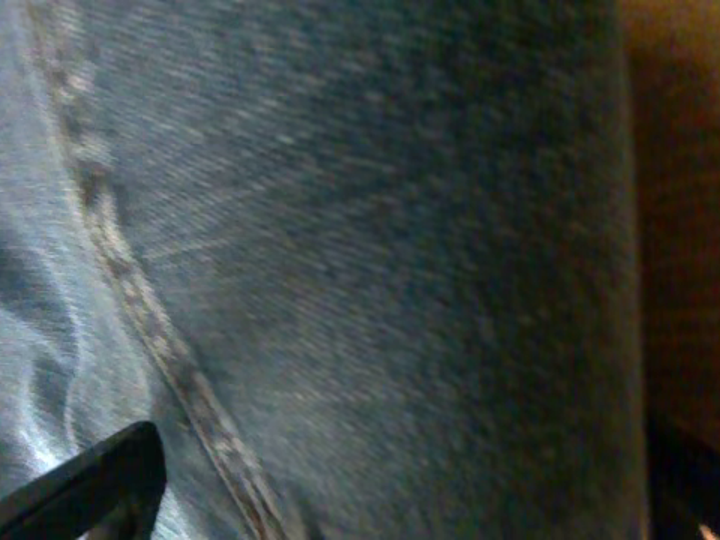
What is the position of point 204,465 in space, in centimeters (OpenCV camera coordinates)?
(-3.0, 3.8, 9.5)

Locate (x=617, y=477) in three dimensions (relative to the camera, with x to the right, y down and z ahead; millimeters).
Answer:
(40, 32, 73)

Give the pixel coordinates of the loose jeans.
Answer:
(351,225)

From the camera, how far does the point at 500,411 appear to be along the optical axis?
0.072 metres

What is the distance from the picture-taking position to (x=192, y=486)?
0.321 feet

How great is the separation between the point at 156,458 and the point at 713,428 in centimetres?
10.0

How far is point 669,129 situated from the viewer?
3.18 inches

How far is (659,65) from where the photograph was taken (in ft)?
0.261

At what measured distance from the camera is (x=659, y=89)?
80 mm

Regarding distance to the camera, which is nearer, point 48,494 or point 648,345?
point 48,494

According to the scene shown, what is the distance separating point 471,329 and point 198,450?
0.192 ft

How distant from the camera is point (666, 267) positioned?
0.282ft

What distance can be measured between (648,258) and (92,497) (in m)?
0.098

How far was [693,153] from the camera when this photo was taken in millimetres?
80

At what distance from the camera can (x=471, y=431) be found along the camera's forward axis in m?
0.073

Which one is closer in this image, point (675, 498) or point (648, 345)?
point (675, 498)

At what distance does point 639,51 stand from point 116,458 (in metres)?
0.110
